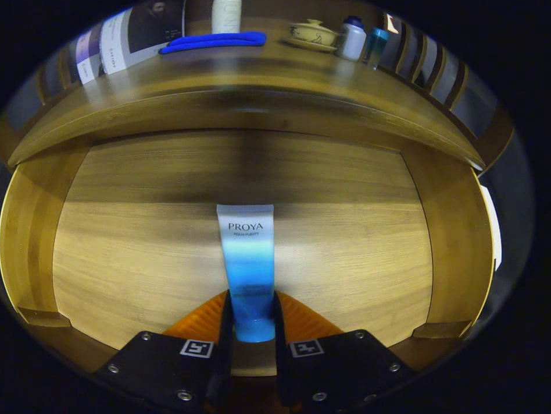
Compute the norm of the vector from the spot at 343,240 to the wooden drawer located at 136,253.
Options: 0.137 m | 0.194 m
0.194 m
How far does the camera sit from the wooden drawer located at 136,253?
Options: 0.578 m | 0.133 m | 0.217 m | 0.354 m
0.133 m
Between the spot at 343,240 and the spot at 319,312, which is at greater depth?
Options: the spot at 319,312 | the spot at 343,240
the spot at 343,240
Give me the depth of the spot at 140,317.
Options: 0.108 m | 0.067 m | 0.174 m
0.108 m
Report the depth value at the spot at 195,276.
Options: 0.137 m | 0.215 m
0.137 m
